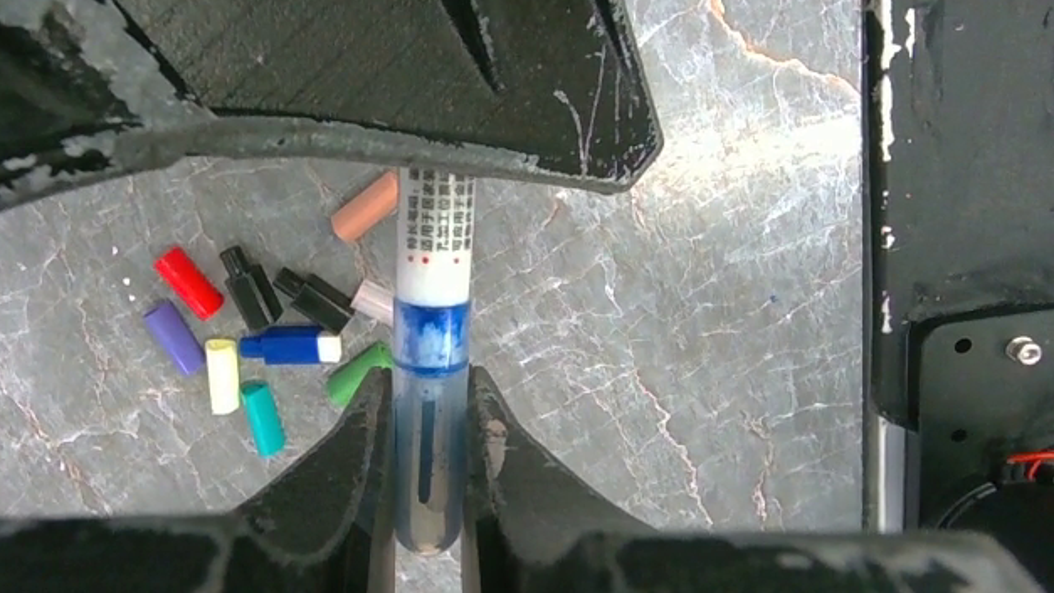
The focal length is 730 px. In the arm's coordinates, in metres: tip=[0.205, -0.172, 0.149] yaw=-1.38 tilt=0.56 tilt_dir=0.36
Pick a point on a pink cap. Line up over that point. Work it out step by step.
Pink cap: pixel (372, 303)
Where the gripper would land: (430, 380)
Gap right in the picture: about -0.039 m
Gap up in the picture: about -0.033 m (measured in the arm's xy plane; from this camera angle, the point appears above the landing spot)
Picture right, in the arm's axes = (cos(yaw), sin(yaw)) = (cos(-1.38), sin(-1.38)) = (0.190, -0.982)
Picture up, in the arm's axes = (-sin(yaw), cos(yaw)) = (0.982, 0.190)
Move = gap right * picture right + gap up * picture up = -0.039 * (0.190, -0.982) + (-0.033) * (0.982, 0.190) = (-0.040, 0.032) m
New position = tip + move = (0.205, -0.172) + (-0.040, 0.032) = (0.165, -0.140) m
Distance to move = sqrt((-0.040)^2 + 0.032^2) = 0.051 m
Lined up before moving (within 0.02 m)? 0.051 >= 0.02, so no
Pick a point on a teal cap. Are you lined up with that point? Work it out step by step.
Teal cap: pixel (258, 400)
Where the gripper would land: (430, 380)
Gap right in the picture: about -0.089 m
Gap up in the picture: about -0.077 m
Picture right, in the arm's axes = (cos(yaw), sin(yaw)) = (cos(-1.38), sin(-1.38)) = (0.190, -0.982)
Picture up, in the arm's axes = (-sin(yaw), cos(yaw)) = (0.982, 0.190)
Move = gap right * picture right + gap up * picture up = -0.089 * (0.190, -0.982) + (-0.077) * (0.982, 0.190) = (-0.093, 0.073) m
New position = tip + move = (0.205, -0.172) + (-0.093, 0.073) = (0.112, -0.099) m
Distance to move = sqrt((-0.093)^2 + 0.073^2) = 0.118 m
Lined up (within 0.02 m)? 0.118 >= 0.02, so no
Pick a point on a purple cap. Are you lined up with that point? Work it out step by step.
Purple cap: pixel (163, 320)
Where the gripper would land: (430, 380)
Gap right in the picture: about -0.125 m
Gap up in the picture: about -0.041 m (measured in the arm's xy plane; from this camera angle, the point appears above the landing spot)
Picture right, in the arm's axes = (cos(yaw), sin(yaw)) = (cos(-1.38), sin(-1.38)) = (0.190, -0.982)
Picture up, in the arm's axes = (-sin(yaw), cos(yaw)) = (0.982, 0.190)
Move = gap right * picture right + gap up * picture up = -0.125 * (0.190, -0.982) + (-0.041) * (0.982, 0.190) = (-0.064, 0.115) m
New position = tip + move = (0.205, -0.172) + (-0.064, 0.115) = (0.141, -0.057) m
Distance to move = sqrt((-0.064)^2 + 0.115^2) = 0.132 m
Lined up (within 0.02 m)? 0.132 >= 0.02, so no
